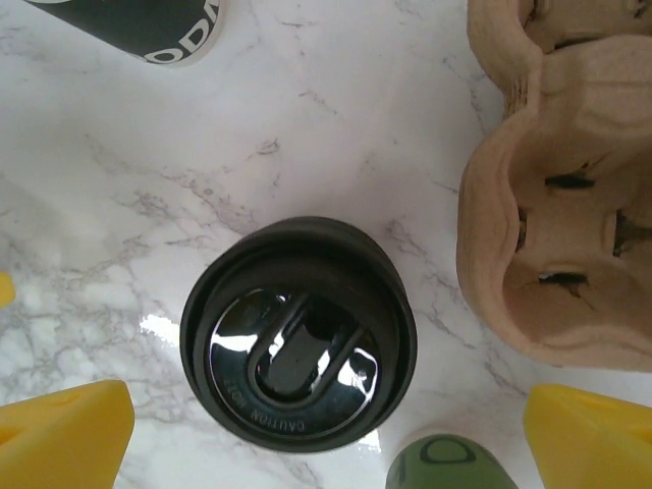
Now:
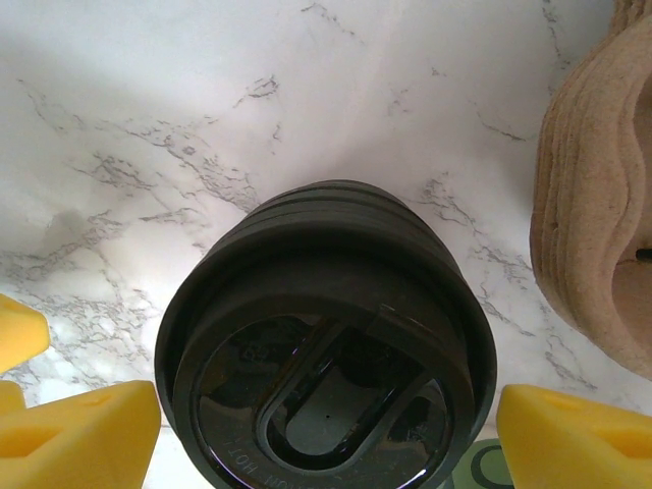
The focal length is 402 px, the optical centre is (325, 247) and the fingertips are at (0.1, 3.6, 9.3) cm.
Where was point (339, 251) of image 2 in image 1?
[309, 250]
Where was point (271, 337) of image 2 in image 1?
[261, 303]
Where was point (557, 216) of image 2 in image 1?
[465, 241]
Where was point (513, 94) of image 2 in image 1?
[453, 160]
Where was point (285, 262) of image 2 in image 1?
[274, 255]
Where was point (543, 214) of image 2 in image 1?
[460, 242]
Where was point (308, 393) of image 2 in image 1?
[284, 344]
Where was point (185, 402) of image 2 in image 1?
[201, 348]
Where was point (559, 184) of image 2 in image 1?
[466, 219]
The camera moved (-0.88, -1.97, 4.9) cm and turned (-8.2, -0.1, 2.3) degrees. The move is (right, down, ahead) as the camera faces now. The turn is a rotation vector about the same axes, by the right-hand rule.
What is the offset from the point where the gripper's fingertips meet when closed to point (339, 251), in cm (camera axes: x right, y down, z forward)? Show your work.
In image 1: (309, 250)
Lens distortion: small
With the camera's turn undone = (309, 250) rotated by (8.2, 0.1, -2.3) degrees = (309, 193)
Parallax in y = 193 − 251 = -58 px
Pixels from centre = 193 − 247 = -54 px
Depth = (focal length × move down − pixels from centre × move ahead) ÷ parallax = (402 × (-1.97) − (-54) × 4.9) ÷ (-58) = (-791.94 − (-264.6)) ÷ (-58) = -527.34 ÷ (-58) = 9.1 cm
Right of the camera = (x − centre x) × depth ÷ focal length = (339 − 325) × 9.1 ÷ 402 = 0.3 cm
Down from the camera = (y − centre y) × depth ÷ focal length = (251 − 247) × 9.1 ÷ 402 = 0.1 cm
From the fingertips = (right, down, depth) − fingertips = (0.3, 0.1, 9.1) − (0.1, 3.6, 9.3) = (0.2, -3.5, -0.2) cm
Between the fingers? no
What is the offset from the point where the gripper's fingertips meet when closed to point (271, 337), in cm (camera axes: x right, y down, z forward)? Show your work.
In image 1: (261, 303)
Lens distortion: small
With the camera's turn undone = (261, 303) rotated by (8.2, 0.1, -2.3) degrees = (263, 248)
Parallax in y = 248 − 337 = -89 px
Pixels from centre = 248 − 247 = 1 px
Depth = (focal length × move down − pixels from centre × move ahead) ÷ parallax = (402 × (-1.97) − 1 × 4.9) ÷ (-89) = (-791.94 − 4.9) ÷ (-89) = -796.84 ÷ (-89) = 9.0 cm
Right of the camera = (x − centre x) × depth ÷ focal length = (271 − 325) × 9.0 ÷ 402 = -1.2 cm
Down from the camera = (y − centre y) × depth ÷ focal length = (337 − 247) × 9.0 ÷ 402 = 2.0 cm
From the fingertips = (right, down, depth) − fingertips = (-1.2, 2.0, 9.0) − (0.1, 3.6, 9.3) = (-1.3, -1.6, -0.3) cm
Between the fingers? maybe
